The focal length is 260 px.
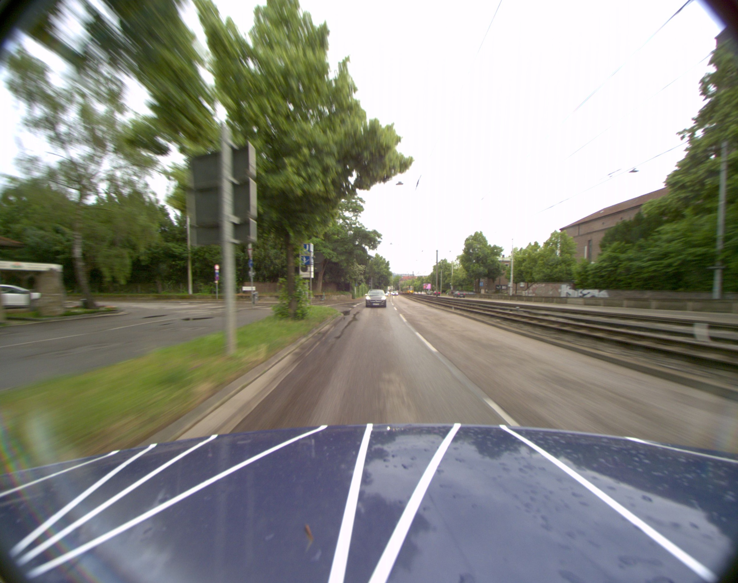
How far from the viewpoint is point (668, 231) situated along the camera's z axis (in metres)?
20.0

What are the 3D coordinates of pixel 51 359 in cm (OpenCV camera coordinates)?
(-740, 151, 601)

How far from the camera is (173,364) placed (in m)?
4.91

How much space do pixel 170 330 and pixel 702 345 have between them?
1656cm

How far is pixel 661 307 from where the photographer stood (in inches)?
713

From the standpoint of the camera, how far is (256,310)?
59.1 feet

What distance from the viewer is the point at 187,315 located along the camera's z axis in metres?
16.1

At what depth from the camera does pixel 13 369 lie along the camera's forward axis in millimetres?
5312

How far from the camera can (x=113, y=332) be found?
1016 centimetres

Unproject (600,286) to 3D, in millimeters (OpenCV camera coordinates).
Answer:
(22651, -787, 25546)

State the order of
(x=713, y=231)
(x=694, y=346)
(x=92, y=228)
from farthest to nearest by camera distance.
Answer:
(x=713, y=231) → (x=92, y=228) → (x=694, y=346)

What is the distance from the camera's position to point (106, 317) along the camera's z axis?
13.9 metres

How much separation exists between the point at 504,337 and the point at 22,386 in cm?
1140

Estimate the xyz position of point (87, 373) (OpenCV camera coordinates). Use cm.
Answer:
(-532, 149, 488)

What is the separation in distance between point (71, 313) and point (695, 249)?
38.0 metres

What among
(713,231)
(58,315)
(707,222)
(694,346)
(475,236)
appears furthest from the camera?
(475,236)

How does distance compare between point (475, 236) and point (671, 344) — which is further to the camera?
point (475, 236)

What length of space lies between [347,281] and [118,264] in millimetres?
26722

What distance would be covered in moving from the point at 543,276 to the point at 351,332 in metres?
45.5

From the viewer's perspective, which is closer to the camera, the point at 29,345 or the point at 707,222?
the point at 29,345

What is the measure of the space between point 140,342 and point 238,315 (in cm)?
754

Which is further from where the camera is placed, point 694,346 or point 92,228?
point 92,228

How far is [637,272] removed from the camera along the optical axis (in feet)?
71.3
